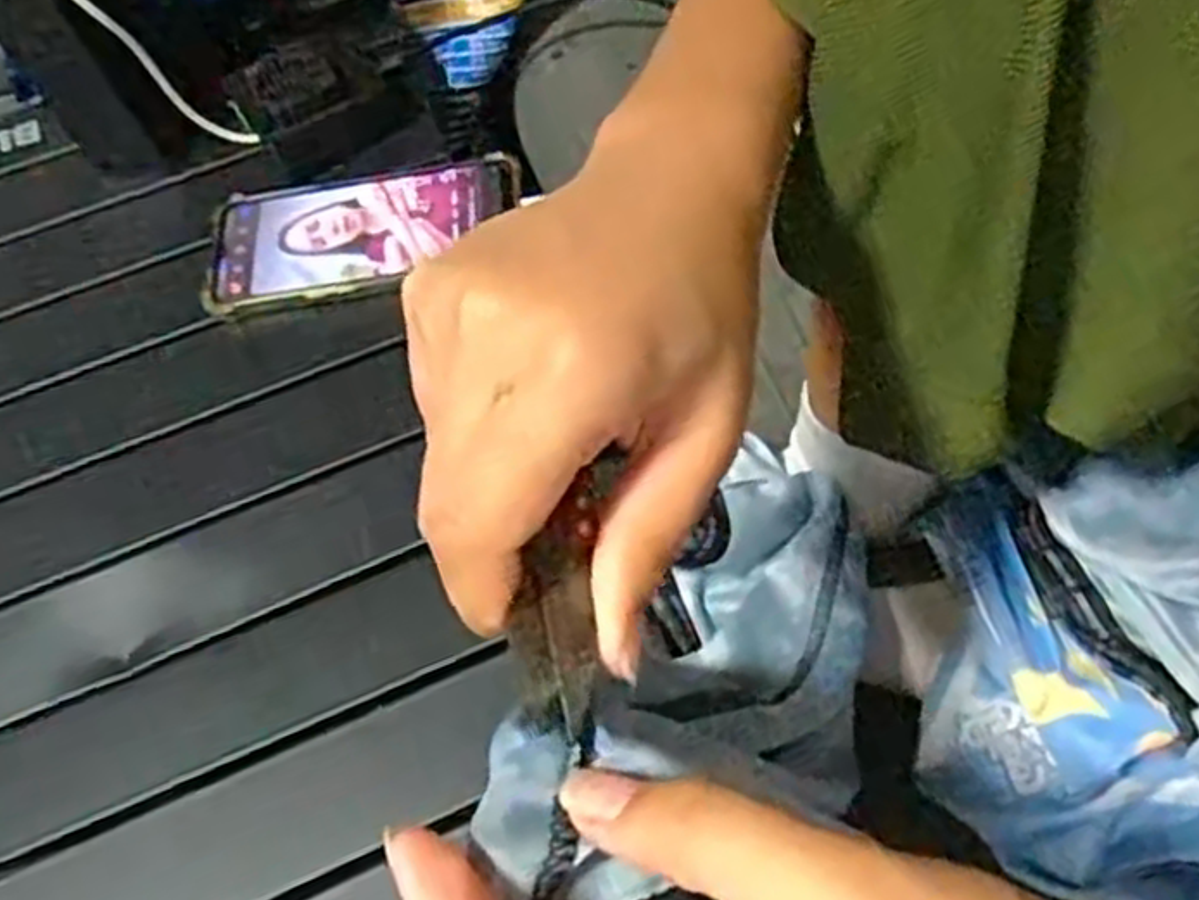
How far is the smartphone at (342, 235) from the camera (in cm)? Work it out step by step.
Opposite edges: (213, 255), (516, 204)
Physical span across the line of sight ≈ 16.6 cm
Span in pixels = √((516 - 213)² + (255 - 204)²) = 307 px
Focal length ≈ 1090 px
Depth = focal length · physical span / span in pixels = 1090 · 16.6 / 307 = 58.9 cm
